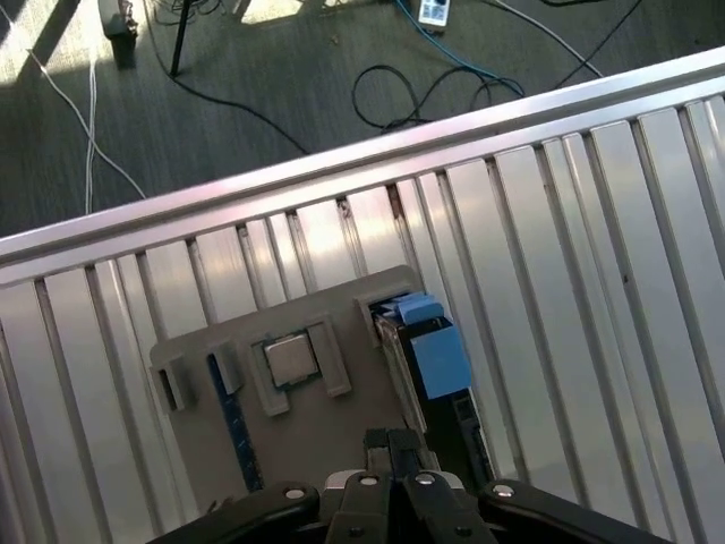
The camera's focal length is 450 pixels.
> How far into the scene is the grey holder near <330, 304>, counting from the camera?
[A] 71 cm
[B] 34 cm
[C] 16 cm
[B]
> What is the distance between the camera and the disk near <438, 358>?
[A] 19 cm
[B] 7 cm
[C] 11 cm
[A]
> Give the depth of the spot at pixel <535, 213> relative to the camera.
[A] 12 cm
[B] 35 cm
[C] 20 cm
[B]
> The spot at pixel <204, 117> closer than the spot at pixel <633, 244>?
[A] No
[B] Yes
[A]
